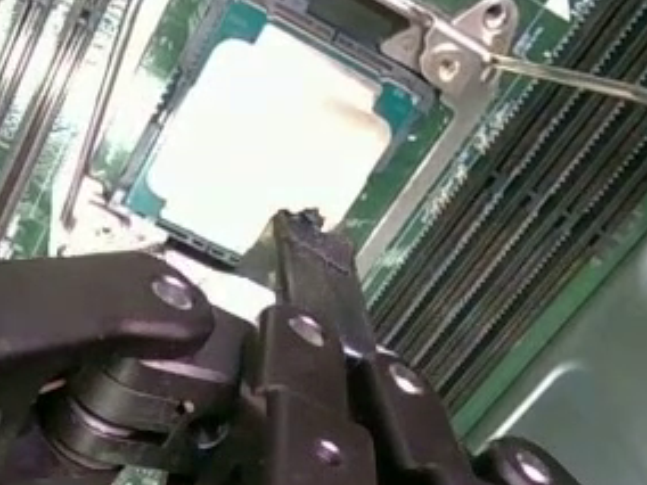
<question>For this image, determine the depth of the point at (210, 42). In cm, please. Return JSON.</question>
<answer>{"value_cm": 18.7}</answer>
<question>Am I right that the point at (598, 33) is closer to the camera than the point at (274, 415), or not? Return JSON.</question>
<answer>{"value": false}</answer>
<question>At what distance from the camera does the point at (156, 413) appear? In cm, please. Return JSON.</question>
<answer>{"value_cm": 11.0}</answer>
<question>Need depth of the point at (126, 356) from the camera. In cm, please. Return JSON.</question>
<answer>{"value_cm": 10.5}</answer>
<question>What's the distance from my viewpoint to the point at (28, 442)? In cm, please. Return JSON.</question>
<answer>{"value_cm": 10.5}</answer>
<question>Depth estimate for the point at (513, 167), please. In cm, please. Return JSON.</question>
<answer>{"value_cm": 21.1}</answer>
